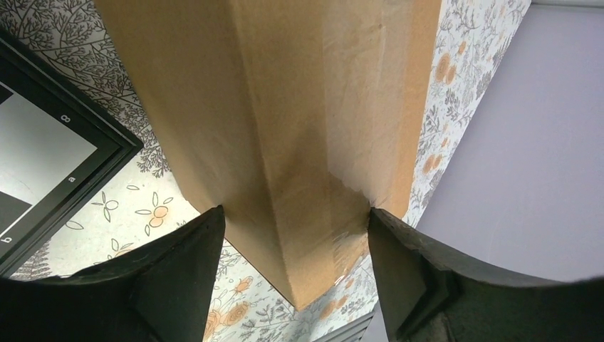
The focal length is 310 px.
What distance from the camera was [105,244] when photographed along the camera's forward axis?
0.188 m

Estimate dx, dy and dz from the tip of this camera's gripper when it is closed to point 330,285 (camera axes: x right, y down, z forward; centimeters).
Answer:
(1.6, 3.8, 0.6)

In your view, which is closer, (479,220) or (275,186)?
(275,186)

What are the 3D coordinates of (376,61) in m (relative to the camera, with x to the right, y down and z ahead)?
(0.024, -0.037, 0.099)

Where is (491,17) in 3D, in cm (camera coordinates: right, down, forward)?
(29.3, -24.5, 47.3)

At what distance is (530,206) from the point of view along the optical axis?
0.558 metres

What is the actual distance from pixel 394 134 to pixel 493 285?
0.281ft

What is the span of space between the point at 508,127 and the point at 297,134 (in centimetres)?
65.5

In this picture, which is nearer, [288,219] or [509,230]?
[288,219]

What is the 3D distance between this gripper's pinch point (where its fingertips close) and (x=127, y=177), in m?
0.108

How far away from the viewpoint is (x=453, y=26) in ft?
1.296

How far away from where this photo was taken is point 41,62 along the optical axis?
0.390ft

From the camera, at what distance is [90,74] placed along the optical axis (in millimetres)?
148

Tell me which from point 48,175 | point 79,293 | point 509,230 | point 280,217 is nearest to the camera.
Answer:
point 79,293

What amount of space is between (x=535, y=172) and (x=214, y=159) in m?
0.643

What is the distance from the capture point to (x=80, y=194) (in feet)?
0.480

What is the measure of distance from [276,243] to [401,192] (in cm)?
8.2

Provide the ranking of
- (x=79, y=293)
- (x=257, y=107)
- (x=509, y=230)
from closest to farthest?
1. (x=79, y=293)
2. (x=257, y=107)
3. (x=509, y=230)

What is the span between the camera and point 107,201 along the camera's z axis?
17.8cm

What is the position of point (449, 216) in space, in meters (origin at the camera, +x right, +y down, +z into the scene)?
(0.305, 0.089, 0.638)

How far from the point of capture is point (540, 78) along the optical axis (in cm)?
57.6

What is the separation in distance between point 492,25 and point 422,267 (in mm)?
557

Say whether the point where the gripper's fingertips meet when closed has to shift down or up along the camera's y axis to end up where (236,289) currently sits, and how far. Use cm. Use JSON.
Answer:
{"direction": "down", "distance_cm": 9.5}

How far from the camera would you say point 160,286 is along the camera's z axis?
0.075m

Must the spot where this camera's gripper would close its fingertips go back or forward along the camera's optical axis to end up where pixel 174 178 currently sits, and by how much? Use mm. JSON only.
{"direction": "forward", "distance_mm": 54}

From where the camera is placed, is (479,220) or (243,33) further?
(479,220)

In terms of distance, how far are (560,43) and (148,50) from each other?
72.6 cm
